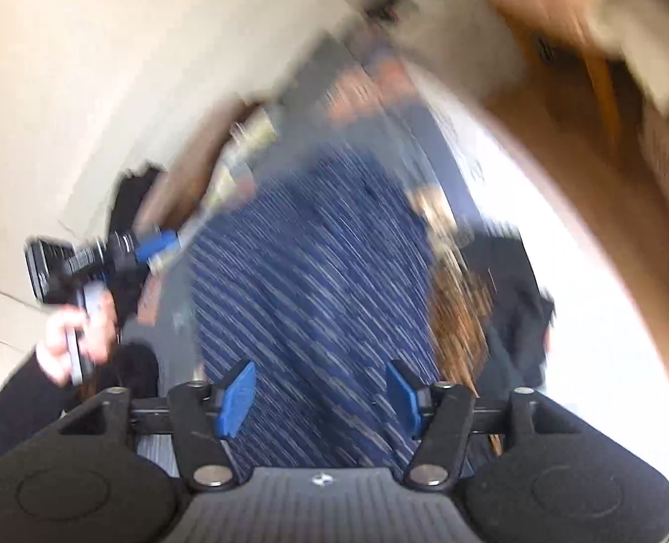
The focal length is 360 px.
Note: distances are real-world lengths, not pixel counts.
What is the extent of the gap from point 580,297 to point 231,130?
106.5 cm

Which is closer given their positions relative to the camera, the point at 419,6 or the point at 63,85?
the point at 419,6

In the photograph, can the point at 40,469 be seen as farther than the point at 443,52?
No

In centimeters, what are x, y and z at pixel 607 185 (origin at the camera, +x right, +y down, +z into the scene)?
(71.4, -22.9, 74.5)

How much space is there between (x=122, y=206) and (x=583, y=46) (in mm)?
1527

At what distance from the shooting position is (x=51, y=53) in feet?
3.25

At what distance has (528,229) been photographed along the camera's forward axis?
0.43 m

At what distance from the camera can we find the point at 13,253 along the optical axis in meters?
1.75

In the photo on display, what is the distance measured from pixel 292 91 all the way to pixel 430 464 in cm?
126.9

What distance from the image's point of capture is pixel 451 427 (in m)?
0.07

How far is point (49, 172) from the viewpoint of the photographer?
1.40 metres

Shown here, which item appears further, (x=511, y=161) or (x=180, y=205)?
(x=180, y=205)

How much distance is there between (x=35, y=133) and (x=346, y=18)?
151.0 centimetres

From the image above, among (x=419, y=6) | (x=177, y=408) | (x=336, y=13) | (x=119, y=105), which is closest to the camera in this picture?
(x=177, y=408)

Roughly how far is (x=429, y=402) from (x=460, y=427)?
0.072 feet

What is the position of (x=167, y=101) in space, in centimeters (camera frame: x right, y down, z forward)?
(-67.1, -70.1, 127.1)

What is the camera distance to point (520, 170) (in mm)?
504

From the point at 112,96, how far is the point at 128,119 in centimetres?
13.4

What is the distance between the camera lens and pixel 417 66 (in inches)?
30.36

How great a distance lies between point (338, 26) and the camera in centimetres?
112.4

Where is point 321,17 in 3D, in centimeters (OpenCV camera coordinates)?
(-3.7, -91.6, 109.2)

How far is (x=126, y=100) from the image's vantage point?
1227 millimetres

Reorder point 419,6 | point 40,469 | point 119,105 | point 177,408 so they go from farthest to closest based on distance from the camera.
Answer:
point 119,105 > point 419,6 > point 177,408 > point 40,469
